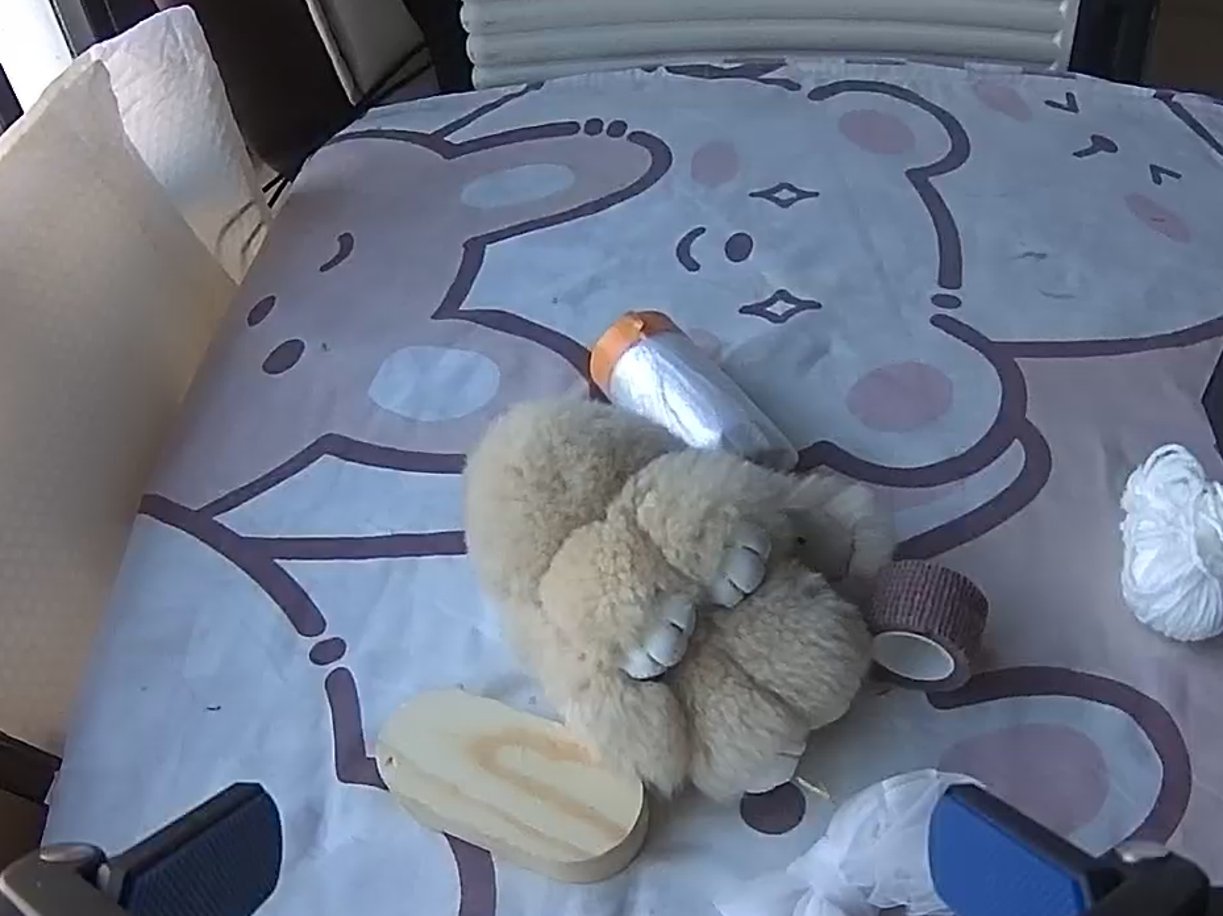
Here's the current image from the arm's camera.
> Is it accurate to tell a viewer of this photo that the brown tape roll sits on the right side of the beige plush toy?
yes
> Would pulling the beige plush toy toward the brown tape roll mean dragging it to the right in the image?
yes
